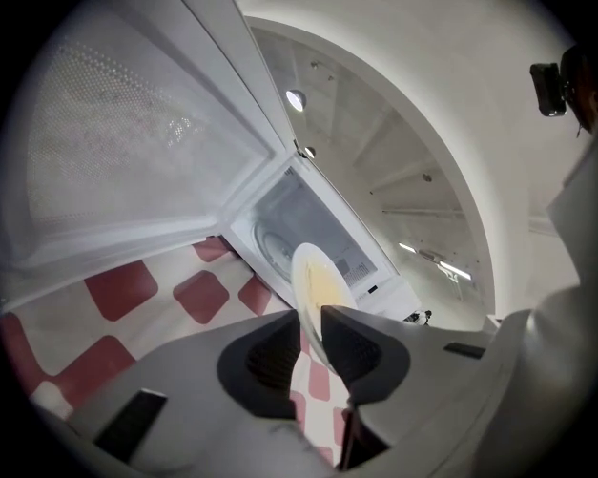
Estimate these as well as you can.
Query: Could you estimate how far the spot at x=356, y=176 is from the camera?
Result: Approx. 426.5 cm.
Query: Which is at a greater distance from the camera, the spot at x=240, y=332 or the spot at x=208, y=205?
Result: The spot at x=208, y=205.
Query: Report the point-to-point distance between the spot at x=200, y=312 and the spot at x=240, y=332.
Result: Approx. 15.5 cm.
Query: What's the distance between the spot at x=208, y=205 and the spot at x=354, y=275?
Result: Approx. 33.2 cm.
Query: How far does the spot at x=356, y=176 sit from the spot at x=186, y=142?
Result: Approx. 501.3 cm.
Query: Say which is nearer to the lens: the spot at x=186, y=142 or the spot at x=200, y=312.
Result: The spot at x=186, y=142.
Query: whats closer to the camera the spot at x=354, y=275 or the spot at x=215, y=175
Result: The spot at x=215, y=175.
